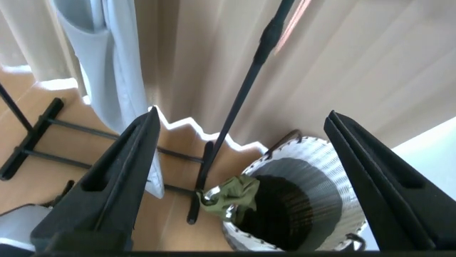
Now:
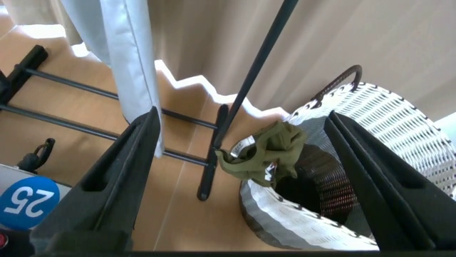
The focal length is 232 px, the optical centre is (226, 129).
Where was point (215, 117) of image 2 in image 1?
[202, 152]
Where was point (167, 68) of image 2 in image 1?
[162, 113]
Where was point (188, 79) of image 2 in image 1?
[179, 121]
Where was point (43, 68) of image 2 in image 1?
[60, 117]
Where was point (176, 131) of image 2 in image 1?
[170, 167]
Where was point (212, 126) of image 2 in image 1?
[200, 160]
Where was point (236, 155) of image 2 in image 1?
[209, 199]
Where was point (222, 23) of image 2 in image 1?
[205, 82]
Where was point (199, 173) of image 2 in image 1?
[189, 202]
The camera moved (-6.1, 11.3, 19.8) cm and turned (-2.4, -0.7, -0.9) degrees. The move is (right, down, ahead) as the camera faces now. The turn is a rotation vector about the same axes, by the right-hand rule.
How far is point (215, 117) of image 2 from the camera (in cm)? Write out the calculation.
In image 1: (202, 152)
Lens distortion: small
Without the rotation = (202, 152) rotated by (2.4, 0.7, 0.9) degrees = (205, 142)
Disparity in y = 142 - 117 = 25 px
Pixels from centre = 142 - 129 = 13 px
Depth = (focal length * move down - pixels from centre * move ahead) / disparity = (232 * 11.3 - 13 * 19.8) / 25 = (2621.6 - 257.4) / 25 = 2364.2 / 25 = 94.6 cm
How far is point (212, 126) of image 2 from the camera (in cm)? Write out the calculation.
In image 1: (200, 160)
Lens distortion: small
Without the rotation = (200, 160) rotated by (2.4, 0.7, 0.9) degrees = (203, 150)
Disparity in y = 150 - 126 = 24 px
Pixels from centre = 150 - 129 = 21 px
Depth = (focal length * move down - pixels from centre * move ahead) / disparity = (232 * 11.3 - 21 * 19.8) / 24 = (2621.6 - 415.8) / 24 = 2205.8 / 24 = 91.9 cm
